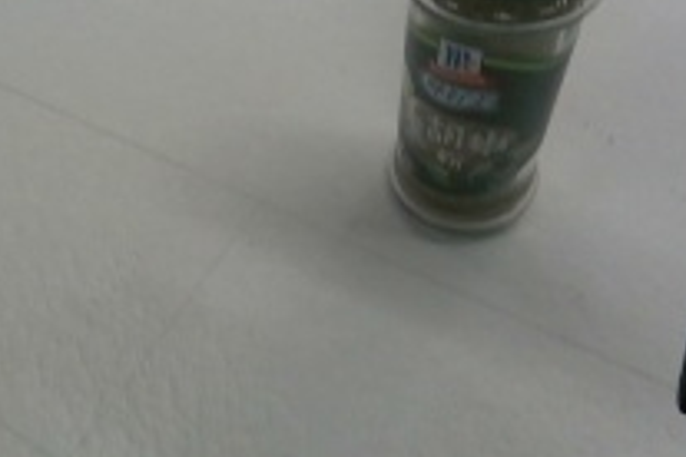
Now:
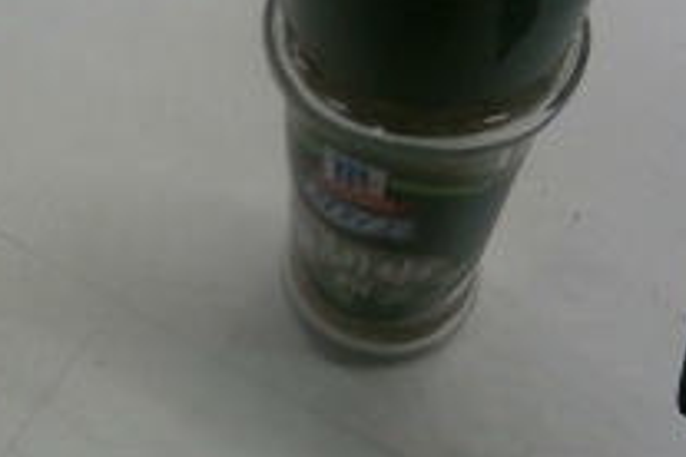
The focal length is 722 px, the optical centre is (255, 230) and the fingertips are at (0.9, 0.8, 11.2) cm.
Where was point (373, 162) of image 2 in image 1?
[474, 44]
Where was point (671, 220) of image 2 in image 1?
out of view
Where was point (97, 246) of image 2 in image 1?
[242, 166]
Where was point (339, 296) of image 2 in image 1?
[438, 174]
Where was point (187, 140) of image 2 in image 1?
[305, 92]
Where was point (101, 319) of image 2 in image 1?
[250, 215]
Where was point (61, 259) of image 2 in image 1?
[215, 176]
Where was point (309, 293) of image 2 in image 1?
[412, 181]
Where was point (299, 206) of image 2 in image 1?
[412, 104]
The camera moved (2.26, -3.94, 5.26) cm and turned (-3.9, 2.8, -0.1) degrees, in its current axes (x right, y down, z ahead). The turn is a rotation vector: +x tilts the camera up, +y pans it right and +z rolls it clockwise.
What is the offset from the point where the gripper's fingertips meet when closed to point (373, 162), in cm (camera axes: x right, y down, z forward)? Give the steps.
Same point in image 1: (474, 44)
Lens distortion: small
Without the rotation = (474, 44) rotated by (3.9, -2.8, 0.1) degrees = (440, -6)
Parallax in y = -6 - 162 = -168 px
Pixels from centre = -6 - 230 = -236 px
Depth = (focal length * move down - pixels from centre * move ahead) / parallax = (722 * (-3.94) - (-236) * 5.26) / (-168) = (-2844.68 - (-1241.36)) / (-168) = -1603.32 / (-168) = 9.5 cm
Right of the camera = (x - centre x) * depth / focal length = (373 - 255) * 9.5 / 722 = 1.6 cm
Down from the camera = (y - centre y) * depth / focal length = (162 - 230) * 9.5 / 722 = -0.9 cm
From the fingertips = (right, down, depth) - fingertips = (1.6, -0.9, 9.5) - (0.9, 0.8, 11.2) = (0.7, -1.7, -1.7) cm
Would closing now pinch that exact spot? no
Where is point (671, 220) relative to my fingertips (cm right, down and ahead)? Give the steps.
Same point in image 1: out of view, so can't triangulate
Depth by eye: about 16.8 cm
Right of the camera = (x - centre x) * depth / focal length = (671 - 255) * 16.8 / 722 = 9.7 cm
Down from the camera = (y - centre y) * depth / focal length = (220 - 230) * 16.8 / 722 = -0.2 cm
From the fingertips = (right, down, depth) - fingertips = (9.7, -0.2, 16.8) - (0.9, 0.8, 11.2) = (8.8, -1.0, 5.6) cm
Would closing now pinch that exact spot? no
